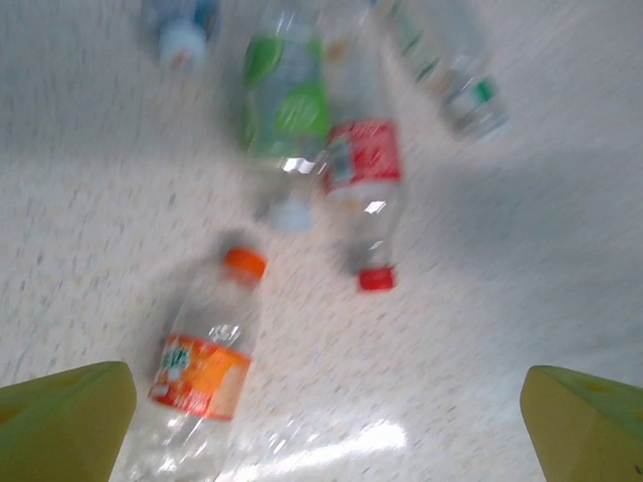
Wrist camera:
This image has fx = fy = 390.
**Zoomed in at the top of this image and scrolling down, which of the orange cap at column 242, row 258 or the bottle at column 179, row 431 comes into view first?
(1) the bottle (2) the orange cap**
(2)

**With pixel x growing to the right, is the bottle at column 179, row 431's x-coordinate larger or smaller than the gripper's in the camera image?
(1) smaller (2) larger**
(1)

